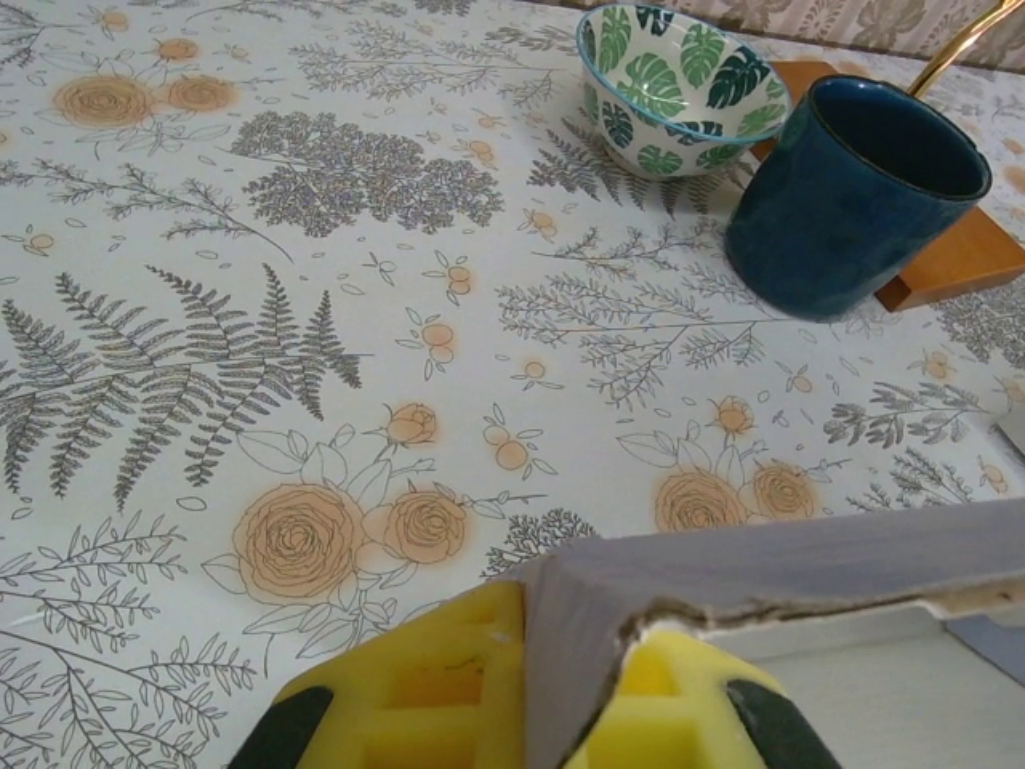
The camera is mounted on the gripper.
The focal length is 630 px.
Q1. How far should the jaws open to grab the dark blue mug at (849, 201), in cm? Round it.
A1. I'd say 8 cm.

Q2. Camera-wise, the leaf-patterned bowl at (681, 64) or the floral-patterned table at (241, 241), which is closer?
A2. The floral-patterned table is the nearer one.

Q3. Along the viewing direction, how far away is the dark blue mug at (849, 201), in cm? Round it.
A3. It's 26 cm away.

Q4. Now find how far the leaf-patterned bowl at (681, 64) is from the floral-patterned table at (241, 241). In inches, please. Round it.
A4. Close to 11 in.

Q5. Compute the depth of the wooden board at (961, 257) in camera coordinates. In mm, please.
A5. It's about 361 mm away.

